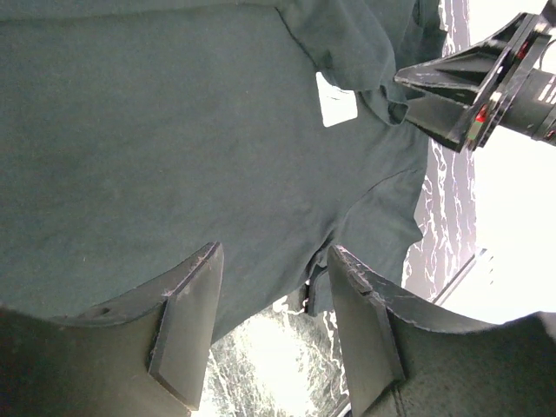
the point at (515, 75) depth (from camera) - 11.4 in
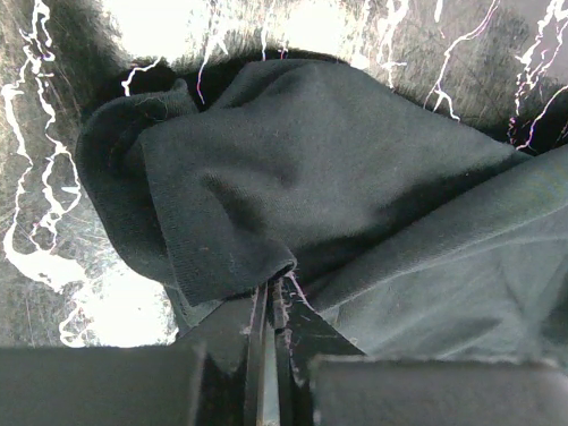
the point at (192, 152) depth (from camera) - 5.5 in
